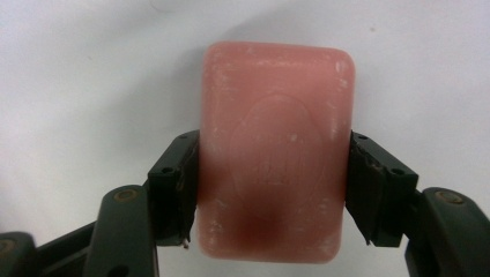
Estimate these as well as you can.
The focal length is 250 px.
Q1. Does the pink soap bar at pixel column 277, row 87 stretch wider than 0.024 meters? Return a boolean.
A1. True

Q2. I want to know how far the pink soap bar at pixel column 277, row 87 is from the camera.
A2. Around 0.071 meters

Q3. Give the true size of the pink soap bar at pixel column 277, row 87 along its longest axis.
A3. Around 0.066 meters

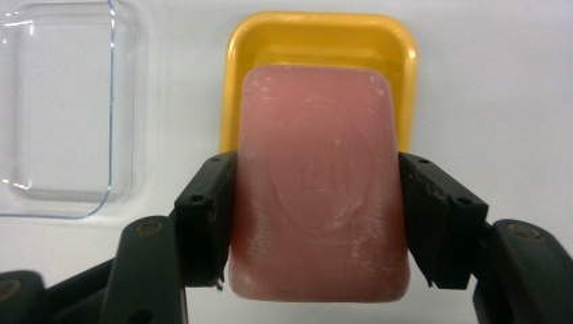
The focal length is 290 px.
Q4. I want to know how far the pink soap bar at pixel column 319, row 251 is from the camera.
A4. Around 0.079 meters

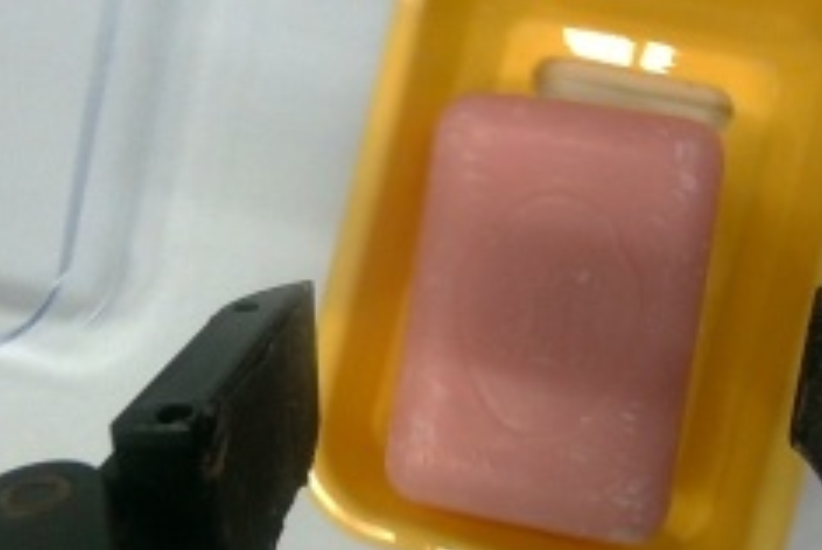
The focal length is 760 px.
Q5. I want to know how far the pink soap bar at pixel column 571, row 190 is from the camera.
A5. Around 0.132 meters

